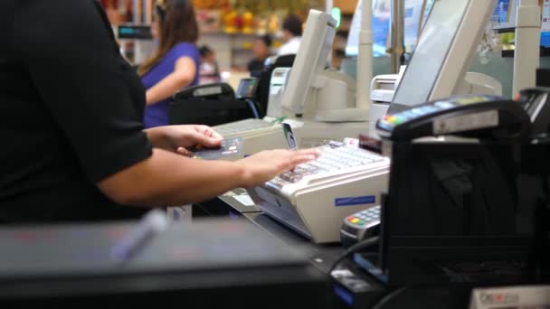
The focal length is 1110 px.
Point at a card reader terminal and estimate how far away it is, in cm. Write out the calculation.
Position in the image: (459, 118)
Endpoints: (376, 124), (526, 115)
Apparent span = √((526 − 376)² + (124 − 115)²) = 150 px
Real span ≈ 18.7 cm
Depth = focal length × real span / apparent span = 1110 × 18.7 / 150 = 138.4 cm
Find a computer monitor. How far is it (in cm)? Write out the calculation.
Position in the image: (315, 72)
Endpoints: (311, 117), (321, 12)
Apparent span = √((321 − 311)² + (117 − 12)²) = 105 px
Real span ≈ 22.4 cm
Depth = focal length × real span / apparent span = 1110 × 22.4 / 105 = 236.8 cm
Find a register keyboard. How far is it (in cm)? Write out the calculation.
Position in the image: (326, 191)
Endpoints: (268, 214), (389, 163)
Apparent span = √((389 − 268)² + (214 − 163)²) = 131 px
Real span ≈ 18.7 cm
Depth = focal length × real span / apparent span = 1110 × 18.7 / 131 = 158.5 cm
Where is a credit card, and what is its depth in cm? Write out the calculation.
Position in the image: (221, 151)
Endpoints: (193, 156), (241, 145)
Apparent span = √((241 − 193)² + (156 − 145)²) = 49 px
Real span ≈ 8.3 cm
Depth = focal length × real span / apparent span = 1110 × 8.3 / 49 = 188.0 cm
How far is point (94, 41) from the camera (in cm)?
141.2
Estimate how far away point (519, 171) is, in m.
1.386
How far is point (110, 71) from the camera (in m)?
1.416
